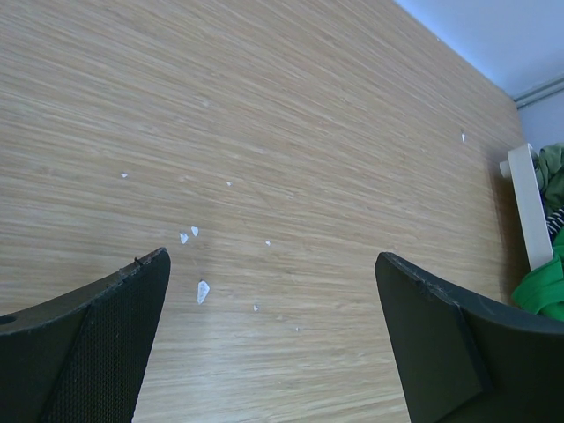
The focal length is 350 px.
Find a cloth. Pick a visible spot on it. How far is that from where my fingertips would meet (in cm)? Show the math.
Where the fingertips would meet: pixel (274, 255), depth ≈ 14.9 cm
Cloth: pixel (549, 165), depth ≈ 58.6 cm
Forward = object depth − fingertip depth = 58.6 − 14.9 = 43.7 cm
Right of the fingertips ≈ 46.0 cm
Down from the fingertips ≈ -10.1 cm
Straight-line distance = √(forward² + right² + down²) = √(43.7² + 46.0² + (-10.1)²) = 64.2 cm
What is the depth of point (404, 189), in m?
0.439
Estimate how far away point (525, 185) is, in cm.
57.0
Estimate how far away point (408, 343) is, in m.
0.114
